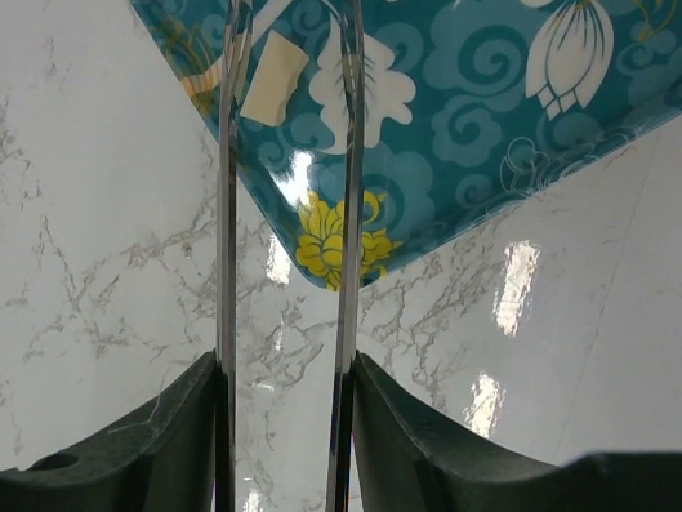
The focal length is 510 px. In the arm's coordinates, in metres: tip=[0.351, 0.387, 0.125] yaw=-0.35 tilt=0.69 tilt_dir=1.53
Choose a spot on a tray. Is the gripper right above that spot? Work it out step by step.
Tray: pixel (504, 85)
Spot straight below the gripper: (333, 298)
Gap right in the picture ≈ 0.069 m
Gap up in the picture ≈ 0.091 m
Picture right, in the arm's axes = (cos(yaw), sin(yaw)) = (cos(-0.35), sin(-0.35)) = (0.939, -0.343)
Picture up, in the arm's axes = (-sin(yaw), cos(yaw)) = (0.343, 0.939)
Move = gap right × picture right + gap up × picture up = 0.069 × (0.939, -0.343) + 0.091 × (0.343, 0.939) = (0.096, 0.062) m
Target = tip + move = (0.351, 0.387) + (0.096, 0.062) = (0.447, 0.449) m
Distance to move = √(0.096² + 0.062²) = 0.114 m
Lined up (within 0.02 m)? 0.114 ≥ 0.02, so no
